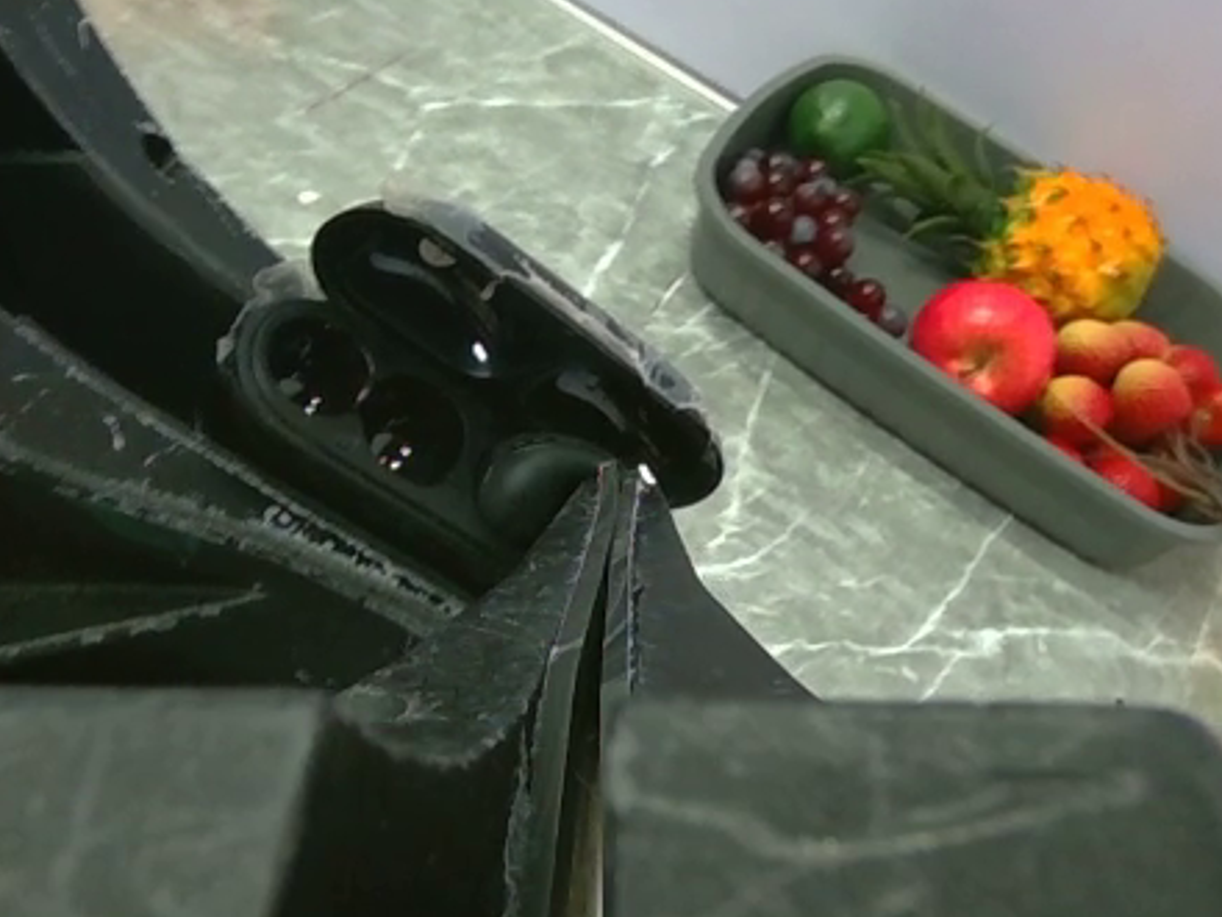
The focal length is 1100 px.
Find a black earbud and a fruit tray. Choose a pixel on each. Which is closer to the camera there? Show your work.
Black earbud: at (534, 473), depth ≈ 15.1 cm
Fruit tray: at (998, 454), depth ≈ 56.2 cm
Compare the depths: 15.1 < 56.2
Answer: black earbud
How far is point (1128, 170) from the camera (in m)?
0.699
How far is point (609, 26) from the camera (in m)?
0.787
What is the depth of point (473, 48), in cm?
69.9
